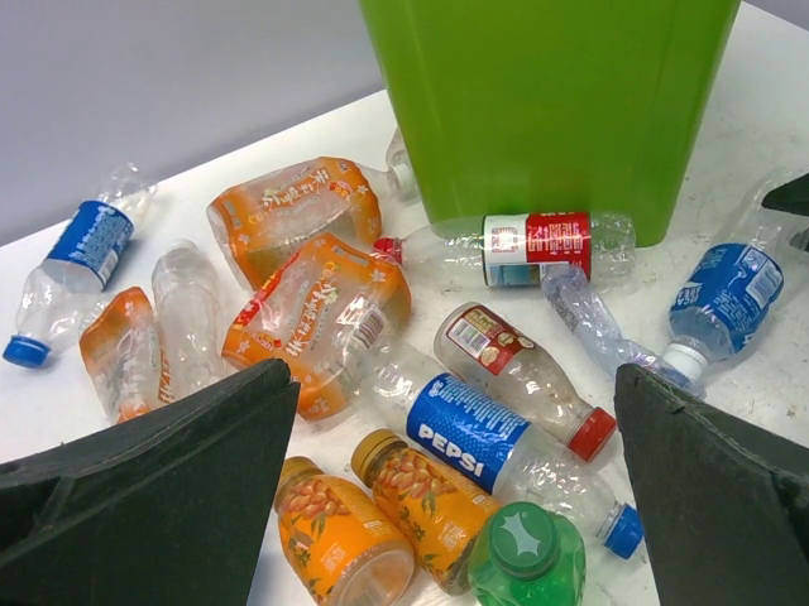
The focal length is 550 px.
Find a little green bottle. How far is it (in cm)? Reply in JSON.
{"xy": [526, 561], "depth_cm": 22.1}
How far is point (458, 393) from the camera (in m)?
0.386
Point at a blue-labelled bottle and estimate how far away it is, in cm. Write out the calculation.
Position in the image: (68, 278)
Edges: (21, 365), (130, 164)
Apparent size = √((130 - 21)² + (365 - 164)²) = 229 px
Real size ≈ 23.6 cm
Distance = focal length · real size / apparent size = 550 · 23.6 / 229 = 56.7 cm
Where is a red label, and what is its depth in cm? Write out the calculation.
Position in the image: (489, 340)
Edges: (458, 316), (512, 357)
Apparent size = √((512 - 458)² + (357 - 316)²) = 68 px
Real size ≈ 5.4 cm
Distance = focal length · real size / apparent size = 550 · 5.4 / 68 = 43.7 cm
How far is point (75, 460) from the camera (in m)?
0.079
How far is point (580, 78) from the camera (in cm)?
37.5
